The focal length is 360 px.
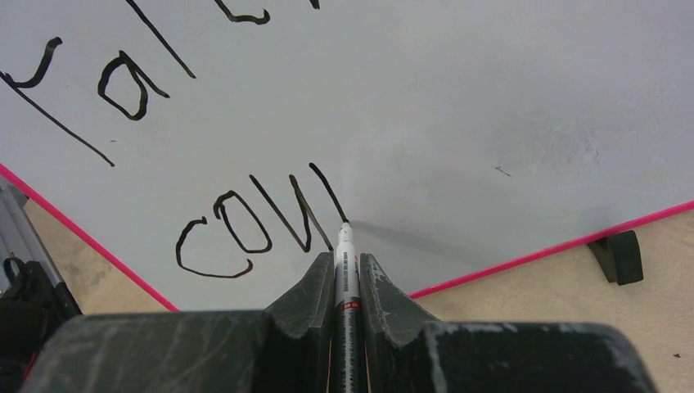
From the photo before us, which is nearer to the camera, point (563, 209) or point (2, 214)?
point (563, 209)

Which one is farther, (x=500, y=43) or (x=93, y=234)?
(x=93, y=234)

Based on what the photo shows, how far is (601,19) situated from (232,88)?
0.159 meters

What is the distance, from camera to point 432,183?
18.9 cm

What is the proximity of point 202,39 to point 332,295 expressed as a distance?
0.122 metres

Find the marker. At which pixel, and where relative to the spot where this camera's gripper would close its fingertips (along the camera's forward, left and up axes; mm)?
(344, 282), offset (-30, 1, -1)

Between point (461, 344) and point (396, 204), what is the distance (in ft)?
0.544

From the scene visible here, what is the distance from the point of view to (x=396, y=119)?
0.169 metres

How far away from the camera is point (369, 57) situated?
15.4 cm

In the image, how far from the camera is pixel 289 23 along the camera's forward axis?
0.482 feet

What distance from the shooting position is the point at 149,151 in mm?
183

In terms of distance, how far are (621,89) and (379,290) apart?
0.484 feet

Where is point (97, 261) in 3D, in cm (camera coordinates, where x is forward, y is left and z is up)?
(41.8, 30.5, -7.2)

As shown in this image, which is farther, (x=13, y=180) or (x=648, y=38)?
(x=13, y=180)

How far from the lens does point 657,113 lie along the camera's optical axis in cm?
16.3

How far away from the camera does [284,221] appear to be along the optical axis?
207 mm

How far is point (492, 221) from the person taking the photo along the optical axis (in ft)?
0.656

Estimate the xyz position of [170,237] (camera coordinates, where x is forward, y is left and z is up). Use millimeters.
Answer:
(216, 112, -22)
